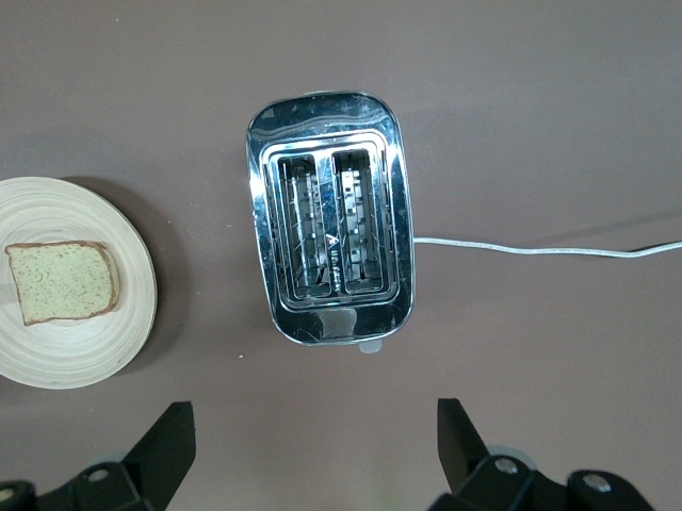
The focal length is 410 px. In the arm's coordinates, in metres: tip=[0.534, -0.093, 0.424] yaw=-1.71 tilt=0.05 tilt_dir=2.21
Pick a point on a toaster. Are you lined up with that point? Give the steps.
Toaster: at (329, 246)
Where the gripper would land: (339, 278)
Error right in the image ≈ -0.010 m
Error up in the image ≈ 0.033 m
Image right, in the arm's axes = (cos(yaw), sin(yaw)) = (cos(-1.71), sin(-1.71)) = (-0.139, -0.990)
Image up, in the arm's axes = (-sin(yaw), cos(yaw)) = (0.990, -0.139)
Move = error right * image right + error up * image up = -0.010 * (-0.139, -0.990) + 0.033 * (0.990, -0.139) = (0.034, 0.005) m
New position = tip + move = (0.534, -0.093) + (0.034, 0.005) = (0.568, -0.088) m
Length of the move = sqrt(0.034^2 + 0.005^2) = 0.034 m
Lined up (within 0.02 m)? 0.034 >= 0.02, so no
